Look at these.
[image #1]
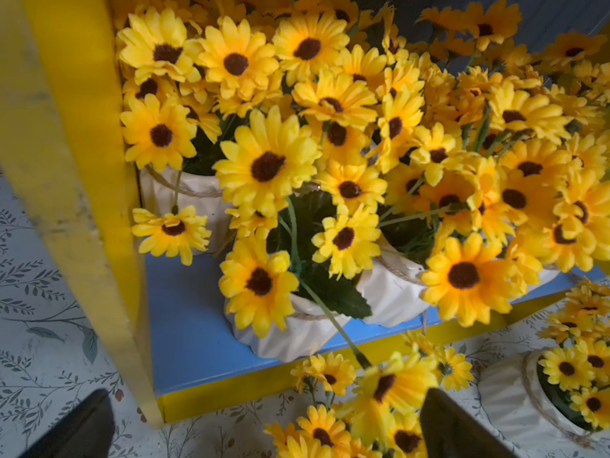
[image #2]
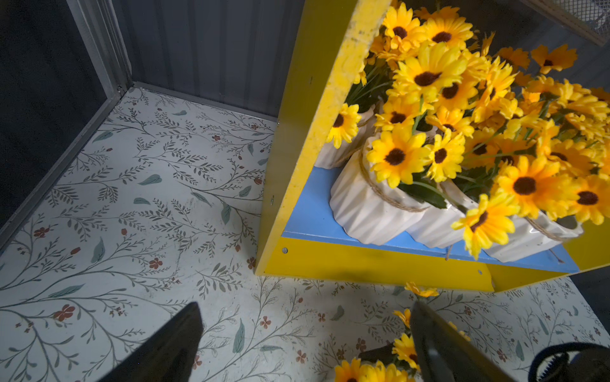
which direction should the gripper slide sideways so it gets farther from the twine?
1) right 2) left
2) left
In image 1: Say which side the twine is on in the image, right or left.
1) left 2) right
2) right
